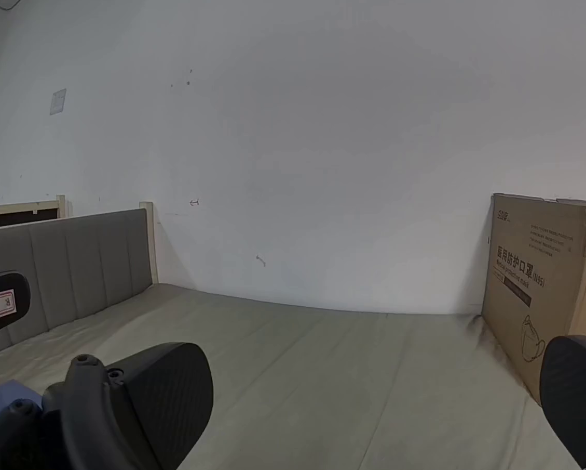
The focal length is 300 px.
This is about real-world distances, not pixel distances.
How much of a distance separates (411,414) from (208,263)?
3.434 feet

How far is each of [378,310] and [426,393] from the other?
540mm

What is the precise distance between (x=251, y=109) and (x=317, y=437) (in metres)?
1.147

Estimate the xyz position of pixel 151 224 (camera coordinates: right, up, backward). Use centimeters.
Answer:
(-71.0, 3.7, -139.9)

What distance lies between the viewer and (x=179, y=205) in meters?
1.346

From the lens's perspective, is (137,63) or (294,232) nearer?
(294,232)

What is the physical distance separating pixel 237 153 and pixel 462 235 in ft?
3.198

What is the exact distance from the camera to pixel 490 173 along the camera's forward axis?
92.3 centimetres

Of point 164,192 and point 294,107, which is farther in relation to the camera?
point 164,192

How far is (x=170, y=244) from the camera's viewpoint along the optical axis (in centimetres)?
139.7

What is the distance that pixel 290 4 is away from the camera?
1.044 meters

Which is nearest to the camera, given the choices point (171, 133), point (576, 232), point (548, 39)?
point (576, 232)

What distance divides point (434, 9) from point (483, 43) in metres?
0.252

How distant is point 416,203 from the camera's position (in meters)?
1.036

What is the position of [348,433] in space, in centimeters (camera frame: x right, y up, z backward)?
(8.8, -41.7, -53.0)

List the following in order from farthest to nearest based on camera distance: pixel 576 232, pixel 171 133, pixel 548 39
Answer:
pixel 171 133, pixel 548 39, pixel 576 232

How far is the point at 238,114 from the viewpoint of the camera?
1189mm

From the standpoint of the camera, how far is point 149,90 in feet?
4.312

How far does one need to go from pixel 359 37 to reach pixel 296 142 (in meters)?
0.504

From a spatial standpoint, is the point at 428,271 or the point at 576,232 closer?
the point at 576,232

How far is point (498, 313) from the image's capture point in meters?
0.829

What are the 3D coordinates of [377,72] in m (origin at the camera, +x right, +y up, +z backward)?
(0.300, 0.628, -0.992)

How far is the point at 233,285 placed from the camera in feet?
4.339
